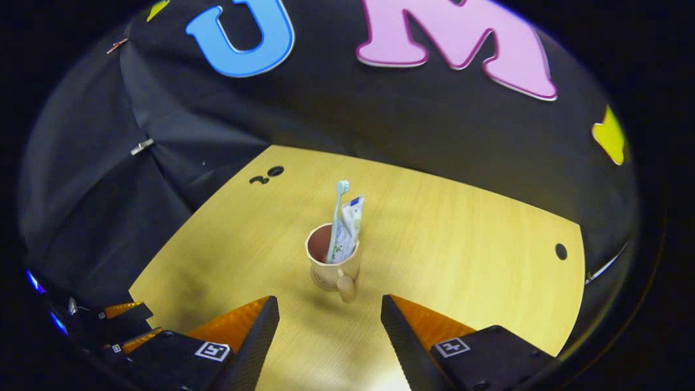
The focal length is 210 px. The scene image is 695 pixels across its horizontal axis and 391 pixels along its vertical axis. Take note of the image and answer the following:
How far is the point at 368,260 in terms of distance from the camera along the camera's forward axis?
15.78 inches

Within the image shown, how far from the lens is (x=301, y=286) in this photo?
1.190 feet

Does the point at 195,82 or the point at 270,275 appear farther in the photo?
the point at 195,82

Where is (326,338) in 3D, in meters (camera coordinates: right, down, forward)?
(-0.028, 0.278, 0.277)

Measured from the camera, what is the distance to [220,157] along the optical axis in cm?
77.9

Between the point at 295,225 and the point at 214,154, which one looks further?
the point at 214,154

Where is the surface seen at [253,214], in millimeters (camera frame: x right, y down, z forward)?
(-258, 58, 530)

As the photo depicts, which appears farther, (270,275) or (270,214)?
(270,214)

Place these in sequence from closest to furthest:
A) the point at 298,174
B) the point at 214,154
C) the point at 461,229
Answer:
the point at 461,229 → the point at 298,174 → the point at 214,154

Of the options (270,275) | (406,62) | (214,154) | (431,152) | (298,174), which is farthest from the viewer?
(214,154)

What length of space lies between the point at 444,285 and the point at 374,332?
167mm

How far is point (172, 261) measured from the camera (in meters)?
0.419

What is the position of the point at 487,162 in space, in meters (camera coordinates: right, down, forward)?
(0.360, -0.100, 0.443)

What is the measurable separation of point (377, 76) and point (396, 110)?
0.336 ft

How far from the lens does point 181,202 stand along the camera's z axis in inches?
30.39

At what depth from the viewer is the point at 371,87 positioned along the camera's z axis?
39.2 centimetres

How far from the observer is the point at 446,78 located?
0.306 m

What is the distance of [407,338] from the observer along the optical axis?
82 mm

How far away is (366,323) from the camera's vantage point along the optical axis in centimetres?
29.7

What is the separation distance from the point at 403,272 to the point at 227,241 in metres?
0.432

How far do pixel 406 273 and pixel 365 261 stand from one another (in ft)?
0.288

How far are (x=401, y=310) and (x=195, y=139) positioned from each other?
95.1 centimetres

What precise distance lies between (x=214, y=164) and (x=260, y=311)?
0.910 meters
